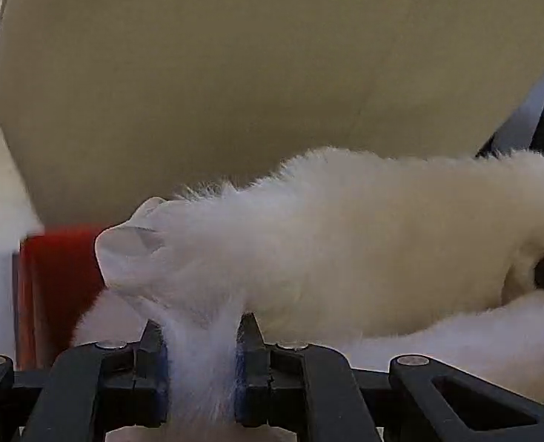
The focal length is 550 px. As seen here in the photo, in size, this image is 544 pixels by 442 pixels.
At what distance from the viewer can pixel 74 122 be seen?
0.346 metres

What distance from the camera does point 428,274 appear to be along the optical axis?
0.618 ft

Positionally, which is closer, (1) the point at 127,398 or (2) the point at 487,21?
(1) the point at 127,398

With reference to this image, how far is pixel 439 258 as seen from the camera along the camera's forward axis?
7.50 inches

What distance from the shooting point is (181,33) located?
0.951 ft

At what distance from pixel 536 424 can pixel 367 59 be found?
289mm

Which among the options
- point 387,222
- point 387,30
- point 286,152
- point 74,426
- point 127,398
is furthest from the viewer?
point 286,152

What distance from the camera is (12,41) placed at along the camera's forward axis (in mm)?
305

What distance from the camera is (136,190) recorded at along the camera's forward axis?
40.1 centimetres

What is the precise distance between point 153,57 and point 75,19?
5.0 centimetres

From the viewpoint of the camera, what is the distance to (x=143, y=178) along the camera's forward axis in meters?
0.389

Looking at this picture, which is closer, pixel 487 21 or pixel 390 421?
pixel 390 421

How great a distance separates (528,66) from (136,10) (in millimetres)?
312

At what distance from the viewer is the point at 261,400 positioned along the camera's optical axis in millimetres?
100

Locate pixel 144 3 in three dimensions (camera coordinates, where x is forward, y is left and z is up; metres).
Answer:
(0.271, 0.065, 0.115)

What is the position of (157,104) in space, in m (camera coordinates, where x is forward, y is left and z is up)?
(0.333, 0.070, 0.072)

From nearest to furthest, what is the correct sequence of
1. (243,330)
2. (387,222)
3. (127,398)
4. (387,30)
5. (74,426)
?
1. (74,426)
2. (127,398)
3. (243,330)
4. (387,222)
5. (387,30)

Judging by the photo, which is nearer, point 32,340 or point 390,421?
point 390,421

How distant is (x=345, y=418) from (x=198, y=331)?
0.064m

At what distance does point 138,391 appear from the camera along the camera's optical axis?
9.4 cm

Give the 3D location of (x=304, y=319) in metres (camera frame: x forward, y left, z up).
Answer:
(0.159, -0.010, -0.028)

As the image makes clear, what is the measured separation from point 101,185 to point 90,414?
34.3 cm

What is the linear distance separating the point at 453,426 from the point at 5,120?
0.394m
